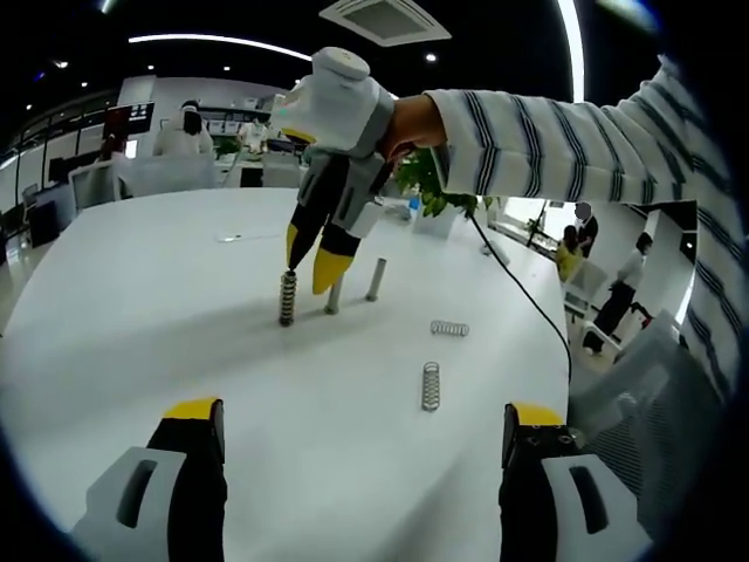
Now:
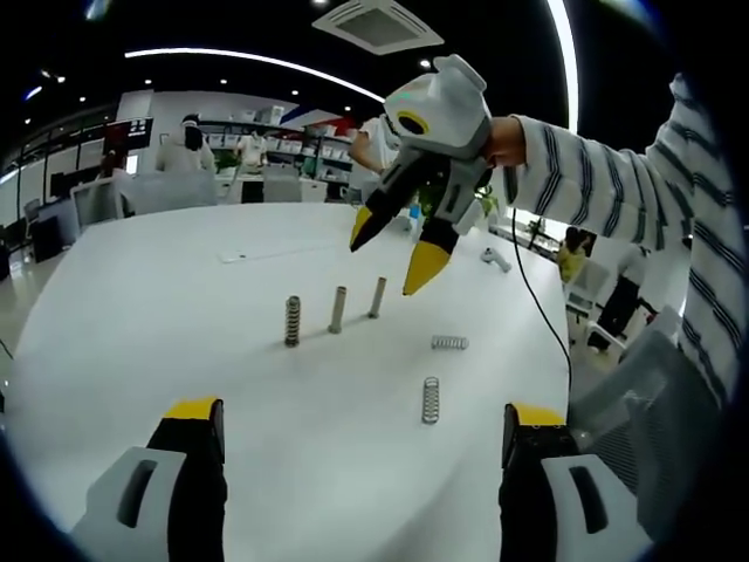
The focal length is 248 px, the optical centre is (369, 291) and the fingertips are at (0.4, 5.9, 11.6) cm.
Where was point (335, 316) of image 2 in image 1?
[332, 297]
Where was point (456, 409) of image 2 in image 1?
[456, 397]
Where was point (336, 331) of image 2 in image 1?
[333, 312]
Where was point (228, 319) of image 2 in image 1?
[222, 297]
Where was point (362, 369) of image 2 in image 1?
[359, 352]
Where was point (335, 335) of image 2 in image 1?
[332, 316]
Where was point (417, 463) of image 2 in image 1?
[416, 453]
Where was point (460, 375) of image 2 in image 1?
[460, 362]
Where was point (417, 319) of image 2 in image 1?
[416, 303]
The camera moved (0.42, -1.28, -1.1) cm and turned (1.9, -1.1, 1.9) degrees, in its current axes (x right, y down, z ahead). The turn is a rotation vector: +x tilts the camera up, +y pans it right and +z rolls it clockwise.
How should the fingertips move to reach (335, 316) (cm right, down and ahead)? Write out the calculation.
In image 1: (332, 297)
Lens distortion: small
With the camera's turn undone = (332, 297) rotated by (-1.9, 1.1, -1.9) degrees = (337, 306)
Shift in y = 306 - 316 = -10 px
Pixels from centre = 306 - 291 = 15 px
Depth = (focal length * move down - pixels from centre * move ahead) / shift = (248 * (-1.28) - 15 * (-1.1)) / (-10) = (-317.44 - (-16.5)) / (-10) = -300.94 / (-10) = 30.1 cm
Right of the camera = (x - centre x) * depth / focal length = (335 - 369) * 30.1 / 248 = -4.1 cm
Down from the camera = (y - centre y) * depth / focal length = (316 - 291) * 30.1 / 248 = 3.0 cm
Offset = (right, down, depth) - fingertips = (-4.1, 3.0, 30.1) - (0.4, 5.9, 11.6) = (-4.5, -2.9, 18.5) cm
Between the fingers? no
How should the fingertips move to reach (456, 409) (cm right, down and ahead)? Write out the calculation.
In image 1: (456, 397)
Lens distortion: too large to triangulate
Depth by eye: about 22.1 cm
Right of the camera: about 8.9 cm
Down from the camera: about 12.0 cm
Offset = (right, down, depth) - fingertips = (8.9, 12.0, 22.1) - (0.4, 5.9, 11.6) = (8.5, 6.1, 10.5) cm
Between the fingers? no
